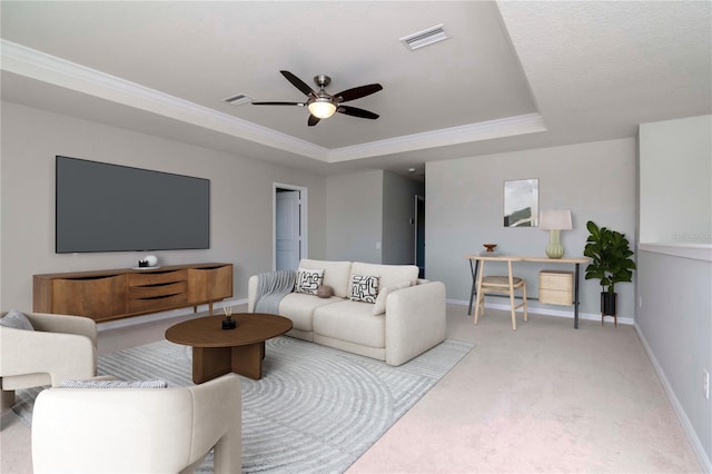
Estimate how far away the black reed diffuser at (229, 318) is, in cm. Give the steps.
Edges: (228, 306), (228, 329)
Actual size ~ 18.9 cm
Apparent size = 329 - 306 = 23 px
Focal length ~ 360 px
Distance from the camera = focal length * actual size / apparent size = 360 * 18.9 / 23 = 295.8 cm
